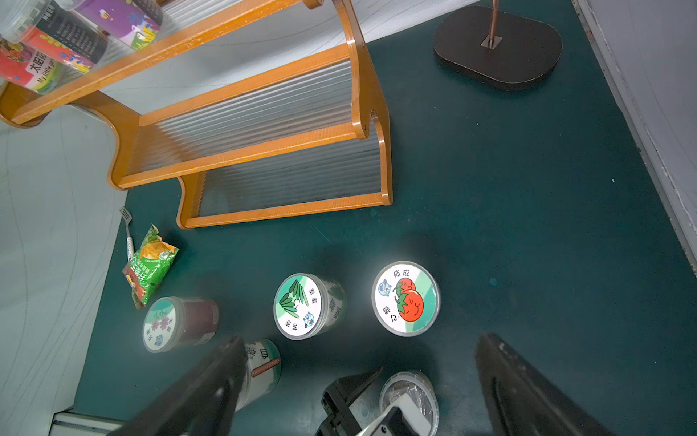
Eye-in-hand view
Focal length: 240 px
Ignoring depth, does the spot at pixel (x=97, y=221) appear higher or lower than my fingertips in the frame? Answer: Higher.
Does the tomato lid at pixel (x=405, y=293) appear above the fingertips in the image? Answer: Yes.
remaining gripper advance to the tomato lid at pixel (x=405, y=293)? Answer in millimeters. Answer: 170 mm.
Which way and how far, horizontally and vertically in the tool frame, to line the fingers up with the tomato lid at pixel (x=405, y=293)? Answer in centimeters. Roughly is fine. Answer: Right by 6 cm, down by 13 cm.
